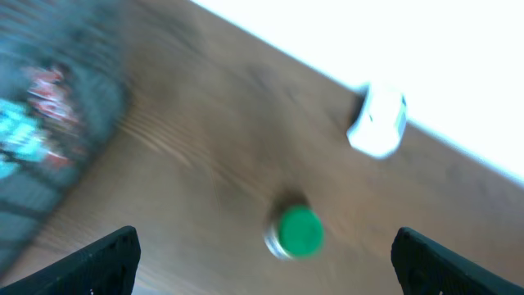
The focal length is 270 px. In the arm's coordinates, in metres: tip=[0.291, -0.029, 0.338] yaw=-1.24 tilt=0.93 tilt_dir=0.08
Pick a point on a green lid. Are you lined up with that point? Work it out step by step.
Green lid: at (300, 230)
Where the gripper would land if lowered straight down: (188, 261)
Gap right in the image ≈ 0.143 m
Gap up in the image ≈ 0.042 m
Image right, in the arm's axes = (cos(yaw), sin(yaw)) = (cos(-1.24), sin(-1.24)) = (0.325, -0.946)
Image up, in the arm's axes = (-sin(yaw), cos(yaw)) = (0.946, 0.325)
Move = gap right × image right + gap up × image up = 0.143 × (0.325, -0.946) + 0.042 × (0.946, 0.325) = (0.086, -0.122) m
Goal = tip + move = (0.291, -0.029) + (0.086, -0.122) = (0.377, -0.151) m
Distance to move = √(0.086² + (-0.122)²) = 0.149 m
Lined up (within 0.02 m)? 0.149 ≥ 0.02, so no
